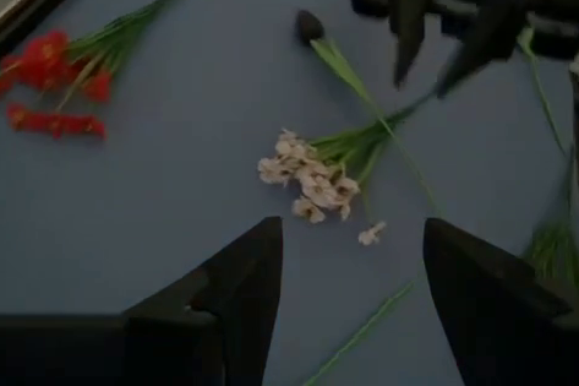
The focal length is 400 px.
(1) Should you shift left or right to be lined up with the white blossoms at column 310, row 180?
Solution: left
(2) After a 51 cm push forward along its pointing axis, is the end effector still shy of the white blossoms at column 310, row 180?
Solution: No.
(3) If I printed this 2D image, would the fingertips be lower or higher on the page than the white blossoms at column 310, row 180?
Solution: Lower.
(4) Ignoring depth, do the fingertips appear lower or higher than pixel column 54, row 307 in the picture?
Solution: Higher.
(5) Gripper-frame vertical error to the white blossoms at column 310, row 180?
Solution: 9.4 cm down.
